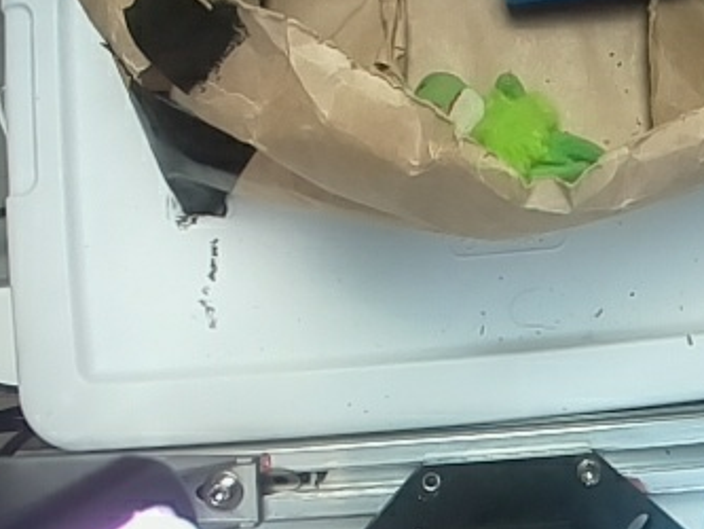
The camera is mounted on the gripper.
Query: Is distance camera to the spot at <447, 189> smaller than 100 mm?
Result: nope
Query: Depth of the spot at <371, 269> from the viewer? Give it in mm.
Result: The distance between the lens and the spot at <371, 269> is 283 mm.
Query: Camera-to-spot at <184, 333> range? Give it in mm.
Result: By my estimate, the spot at <184, 333> is 292 mm from the camera.
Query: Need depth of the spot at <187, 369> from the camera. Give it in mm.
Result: Seen from the camera, the spot at <187, 369> lies at a depth of 291 mm.
